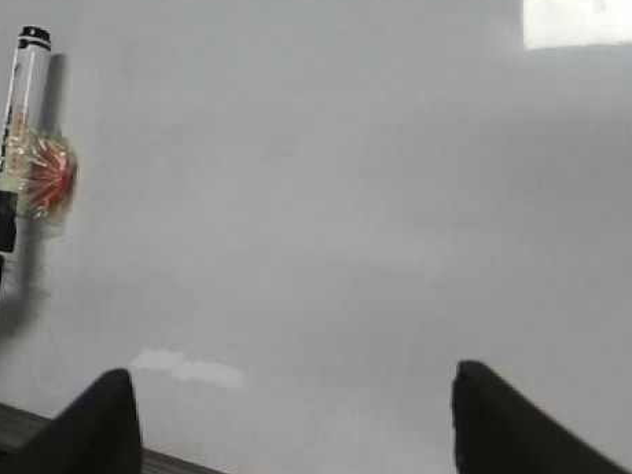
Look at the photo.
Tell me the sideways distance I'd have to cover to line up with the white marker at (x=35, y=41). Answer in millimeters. The arm's lateral step to align the jaws with the white marker at (x=35, y=41) is 124 mm left.
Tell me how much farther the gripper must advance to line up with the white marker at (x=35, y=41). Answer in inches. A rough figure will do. Ignoring sideways offset, the white marker at (x=35, y=41) is ahead of the fingertips along the approach axis by 10 in.
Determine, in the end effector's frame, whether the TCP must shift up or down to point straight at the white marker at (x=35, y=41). In the gripper's own frame, pointing straight at the white marker at (x=35, y=41) requires the gripper to move up.
